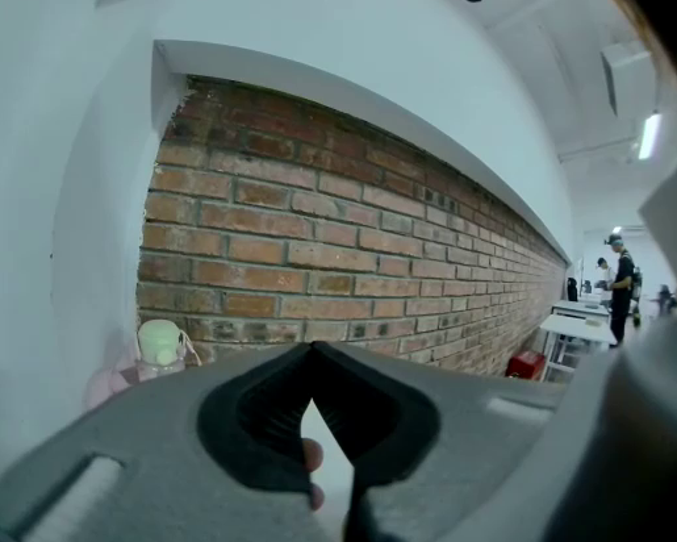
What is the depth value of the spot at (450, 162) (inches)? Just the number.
21.3
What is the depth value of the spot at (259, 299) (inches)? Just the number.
15.2
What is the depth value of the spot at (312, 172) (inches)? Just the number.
16.1
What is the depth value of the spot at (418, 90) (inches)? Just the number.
13.8
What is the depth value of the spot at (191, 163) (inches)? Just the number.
11.5
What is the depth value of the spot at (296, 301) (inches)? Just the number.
16.7
